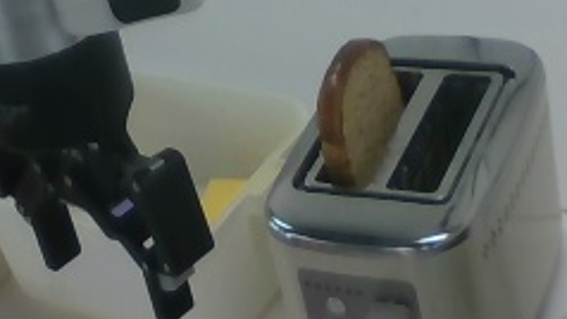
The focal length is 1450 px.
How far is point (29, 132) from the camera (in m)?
0.684
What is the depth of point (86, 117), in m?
0.683
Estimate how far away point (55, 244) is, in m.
0.800
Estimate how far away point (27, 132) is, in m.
0.685
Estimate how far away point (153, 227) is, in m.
0.691
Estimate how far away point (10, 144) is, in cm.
69.5
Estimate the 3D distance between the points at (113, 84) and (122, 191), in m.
0.062
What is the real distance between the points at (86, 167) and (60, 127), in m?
0.036
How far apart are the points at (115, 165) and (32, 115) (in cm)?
4.9
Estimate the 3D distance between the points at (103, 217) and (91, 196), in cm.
1.2
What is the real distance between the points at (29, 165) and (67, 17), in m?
0.114
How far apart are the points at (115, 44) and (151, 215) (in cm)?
8.3
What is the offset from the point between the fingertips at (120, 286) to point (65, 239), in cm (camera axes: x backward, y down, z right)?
-2.4, -2.3, -3.2
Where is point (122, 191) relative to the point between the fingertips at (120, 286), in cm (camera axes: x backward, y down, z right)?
5.8, -5.5, 0.4
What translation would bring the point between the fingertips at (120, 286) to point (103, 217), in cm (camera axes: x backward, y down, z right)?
6.8, -4.2, -0.5
